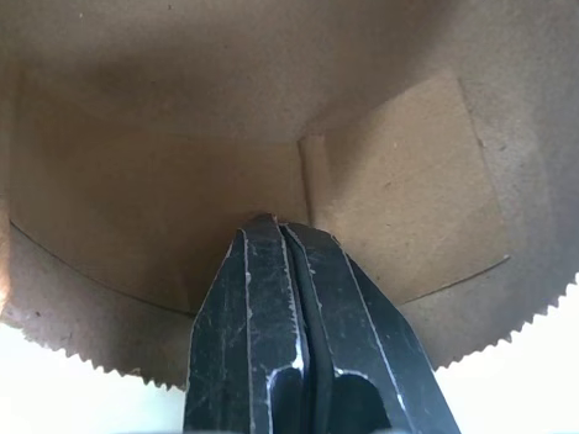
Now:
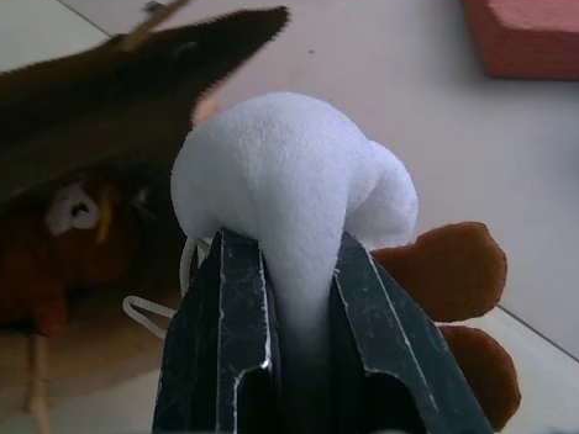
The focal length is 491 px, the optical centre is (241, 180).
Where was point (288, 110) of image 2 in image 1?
moved
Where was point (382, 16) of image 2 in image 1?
out of view
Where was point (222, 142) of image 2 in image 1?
moved
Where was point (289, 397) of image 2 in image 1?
on the gripper
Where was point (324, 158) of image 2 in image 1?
moved
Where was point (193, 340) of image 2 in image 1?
on the gripper
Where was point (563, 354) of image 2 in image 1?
out of view
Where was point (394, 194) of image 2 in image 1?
moved
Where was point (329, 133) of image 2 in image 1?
moved
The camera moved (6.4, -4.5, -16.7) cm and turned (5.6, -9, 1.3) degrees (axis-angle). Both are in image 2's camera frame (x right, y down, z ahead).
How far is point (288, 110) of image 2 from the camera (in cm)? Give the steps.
Match in image 1: it moved, so can't triangulate
Depth by eye ~ 8.8 cm
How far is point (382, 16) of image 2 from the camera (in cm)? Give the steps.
Match in image 1: out of view, so can't triangulate
Depth by eye ~ 45.2 cm
